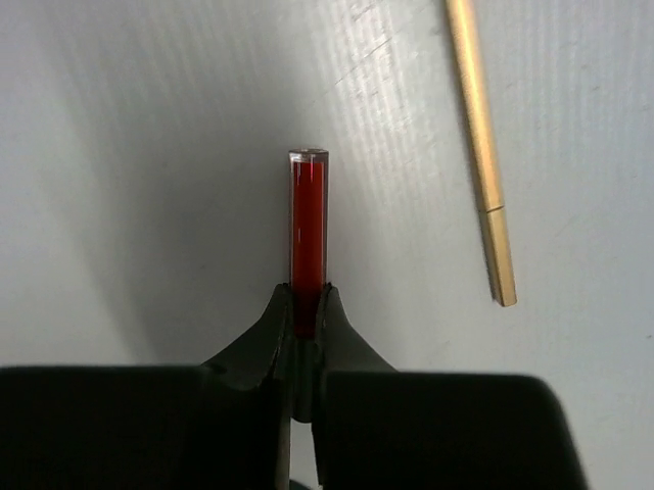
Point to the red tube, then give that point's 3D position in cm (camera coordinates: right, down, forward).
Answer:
[309, 219], at (-0.6, -1.0, 13.1)

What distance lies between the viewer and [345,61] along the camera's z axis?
12.4 centimetres

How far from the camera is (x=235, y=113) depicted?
127 mm

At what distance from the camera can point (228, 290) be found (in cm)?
14.8

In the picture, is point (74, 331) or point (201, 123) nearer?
point (201, 123)

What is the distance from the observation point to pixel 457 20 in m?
0.121

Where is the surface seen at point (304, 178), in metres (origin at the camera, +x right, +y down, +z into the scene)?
(-0.007, -0.023, 0.127)

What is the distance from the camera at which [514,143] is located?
137 mm

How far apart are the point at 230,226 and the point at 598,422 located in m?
0.187

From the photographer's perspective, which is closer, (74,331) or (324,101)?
(324,101)

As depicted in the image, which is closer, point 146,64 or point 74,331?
point 146,64

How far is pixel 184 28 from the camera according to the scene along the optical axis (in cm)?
11.8

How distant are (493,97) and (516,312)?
8.4cm

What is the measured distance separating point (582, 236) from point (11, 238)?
0.676ft

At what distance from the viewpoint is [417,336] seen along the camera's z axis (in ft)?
0.526

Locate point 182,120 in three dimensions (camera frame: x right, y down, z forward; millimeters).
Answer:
(-46, -42, 127)

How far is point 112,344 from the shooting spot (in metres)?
0.152

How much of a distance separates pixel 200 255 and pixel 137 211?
26mm

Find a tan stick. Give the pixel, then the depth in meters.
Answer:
(480, 153), 0.136 meters
